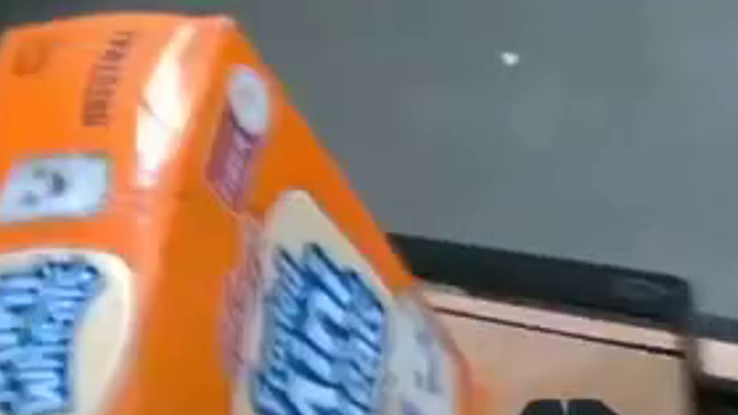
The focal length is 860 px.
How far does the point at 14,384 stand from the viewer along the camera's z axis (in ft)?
0.279

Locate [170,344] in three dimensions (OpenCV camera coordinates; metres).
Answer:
(-0.020, 0.014, 0.091)

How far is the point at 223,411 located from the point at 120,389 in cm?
1.6

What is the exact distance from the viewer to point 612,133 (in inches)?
61.15

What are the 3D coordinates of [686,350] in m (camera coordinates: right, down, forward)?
(0.070, 0.031, 0.179)

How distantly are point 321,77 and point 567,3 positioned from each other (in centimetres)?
56.5

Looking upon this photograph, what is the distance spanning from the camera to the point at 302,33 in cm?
212.7

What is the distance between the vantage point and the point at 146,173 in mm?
96

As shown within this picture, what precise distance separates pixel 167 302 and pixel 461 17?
6.244 feet

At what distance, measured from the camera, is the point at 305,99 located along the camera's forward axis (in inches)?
77.26

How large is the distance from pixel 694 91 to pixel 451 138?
1.543 ft

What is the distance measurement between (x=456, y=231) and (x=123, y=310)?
148.4 centimetres

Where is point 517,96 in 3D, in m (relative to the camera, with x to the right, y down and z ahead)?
(0.298, -0.218, 1.710)

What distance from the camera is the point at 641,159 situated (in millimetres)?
1486

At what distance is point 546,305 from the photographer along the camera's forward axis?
0.182 m

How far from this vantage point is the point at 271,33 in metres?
2.176

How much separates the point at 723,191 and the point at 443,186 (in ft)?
1.691

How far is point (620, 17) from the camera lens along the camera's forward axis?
173.4 cm

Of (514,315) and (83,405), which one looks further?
(514,315)
